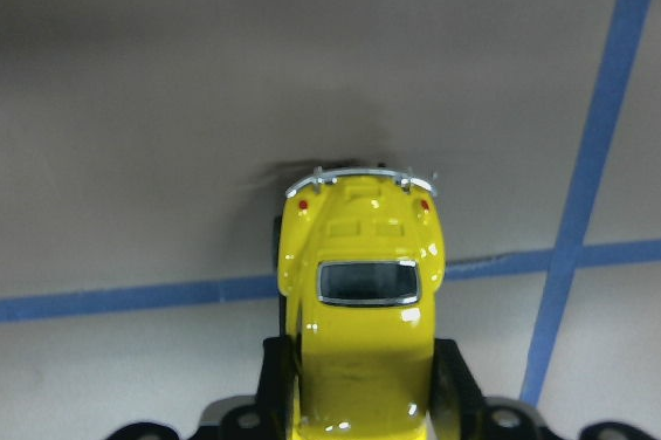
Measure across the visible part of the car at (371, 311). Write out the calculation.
Real size ~ 4.3 cm
Endpoints: (282, 311), (434, 311)
Apparent size = 434 - 282 = 152 px
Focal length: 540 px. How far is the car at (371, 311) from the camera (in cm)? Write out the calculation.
Depth = focal length * real size / apparent size = 540 * 4.3 / 152 = 15.3 cm
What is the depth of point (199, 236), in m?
0.181
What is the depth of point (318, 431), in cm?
10.9
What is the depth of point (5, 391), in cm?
20.8
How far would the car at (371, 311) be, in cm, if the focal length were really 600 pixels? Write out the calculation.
Depth = focal length * real size / apparent size = 600 * 4.3 / 152 = 17.0 cm
